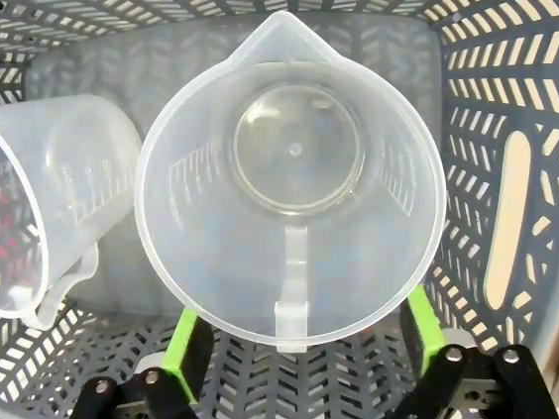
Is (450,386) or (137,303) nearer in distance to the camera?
(450,386)

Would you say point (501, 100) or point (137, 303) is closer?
point (501, 100)

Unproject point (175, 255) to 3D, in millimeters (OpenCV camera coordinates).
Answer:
(-36, 16, 120)

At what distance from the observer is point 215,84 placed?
3.96 inches

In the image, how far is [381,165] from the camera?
0.169 metres

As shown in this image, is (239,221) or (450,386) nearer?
(450,386)

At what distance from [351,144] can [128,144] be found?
0.128 meters

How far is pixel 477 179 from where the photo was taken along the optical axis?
16.5 cm

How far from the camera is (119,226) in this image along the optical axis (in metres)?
0.232

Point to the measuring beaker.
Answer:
[292,168]

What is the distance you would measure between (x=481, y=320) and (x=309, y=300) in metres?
0.096

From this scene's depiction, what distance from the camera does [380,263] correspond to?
0.131 meters

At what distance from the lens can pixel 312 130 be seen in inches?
7.94

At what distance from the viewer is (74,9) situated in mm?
126

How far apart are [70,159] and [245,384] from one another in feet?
0.500

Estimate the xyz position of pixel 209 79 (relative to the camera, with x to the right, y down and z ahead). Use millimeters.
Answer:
(-19, -35, 92)

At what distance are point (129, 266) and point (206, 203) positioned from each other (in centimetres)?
12.2

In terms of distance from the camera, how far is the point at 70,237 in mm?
136
